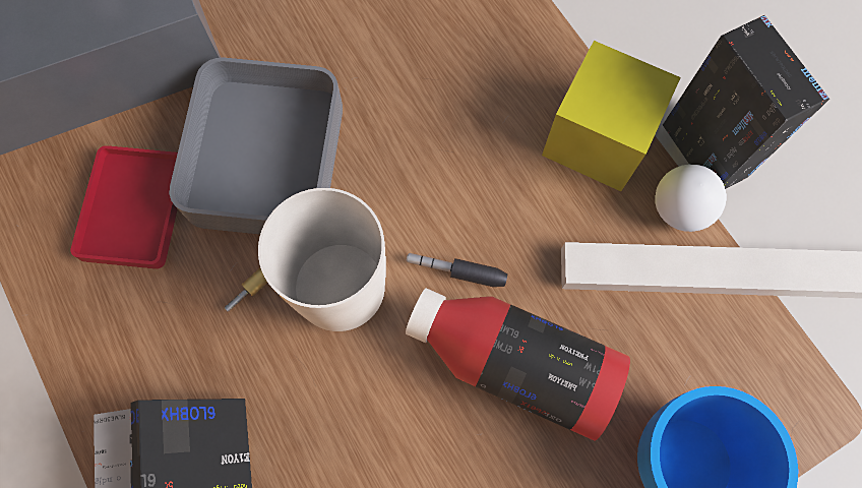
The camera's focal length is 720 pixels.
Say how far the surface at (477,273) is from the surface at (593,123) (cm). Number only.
11.6
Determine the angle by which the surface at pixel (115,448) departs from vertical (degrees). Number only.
90
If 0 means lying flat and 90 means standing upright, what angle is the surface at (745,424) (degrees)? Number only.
82
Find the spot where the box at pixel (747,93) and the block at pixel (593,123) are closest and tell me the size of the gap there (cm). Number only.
0.6
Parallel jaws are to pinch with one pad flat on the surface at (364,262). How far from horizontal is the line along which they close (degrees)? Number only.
90
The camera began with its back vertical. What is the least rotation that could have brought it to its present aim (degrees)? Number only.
72
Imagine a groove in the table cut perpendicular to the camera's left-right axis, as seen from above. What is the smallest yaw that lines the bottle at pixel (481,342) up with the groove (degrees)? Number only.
66
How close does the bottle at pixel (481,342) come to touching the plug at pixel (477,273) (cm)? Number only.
1.7
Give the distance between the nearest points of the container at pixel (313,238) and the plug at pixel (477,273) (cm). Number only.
1.6
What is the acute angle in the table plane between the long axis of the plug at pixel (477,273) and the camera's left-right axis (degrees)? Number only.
13
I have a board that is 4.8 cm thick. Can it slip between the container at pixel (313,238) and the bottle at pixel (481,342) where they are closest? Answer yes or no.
no
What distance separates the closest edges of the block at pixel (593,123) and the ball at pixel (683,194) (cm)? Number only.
1.8
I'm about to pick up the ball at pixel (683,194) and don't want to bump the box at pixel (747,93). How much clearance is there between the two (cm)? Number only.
0.3
